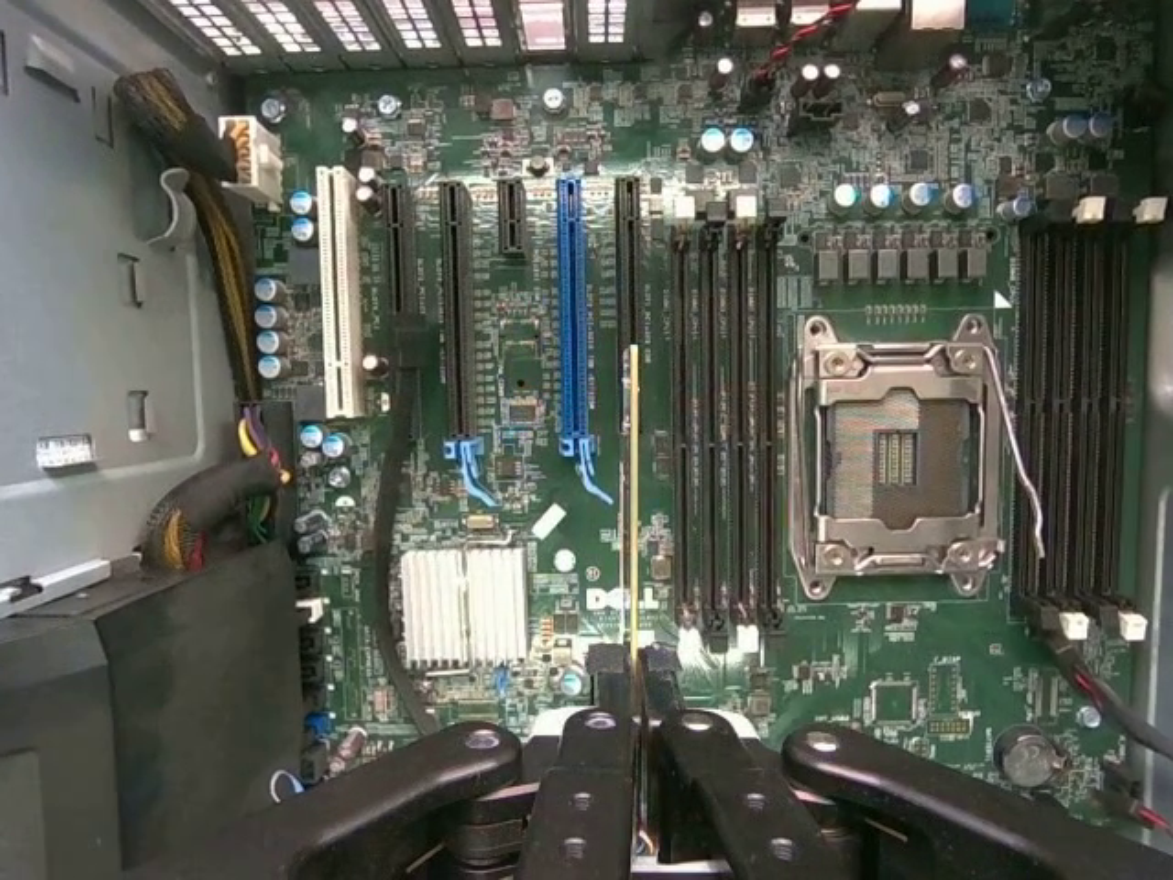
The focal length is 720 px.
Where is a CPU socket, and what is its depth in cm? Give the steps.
Position in the image: (893, 420)
Edges: (896, 343), (896, 574)
Span in pixels = 574 - 343 = 231 px
True span ≈ 8.3 cm
Distance from the camera = focal length · true span / span in pixels = 720 · 8.3 / 231 = 25.9 cm
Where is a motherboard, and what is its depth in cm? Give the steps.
Position in the image: (776, 404)
Edges: (302, 436), (1139, 410)
Span in pixels = √((1139 - 302)² + (436 - 410)²) = 837 px
True span ≈ 30.4 cm
Distance from the camera = focal length · true span / span in pixels = 720 · 30.4 / 837 = 26.2 cm
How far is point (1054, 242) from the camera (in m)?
0.252
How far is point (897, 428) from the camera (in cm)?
25.9
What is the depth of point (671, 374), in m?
0.260
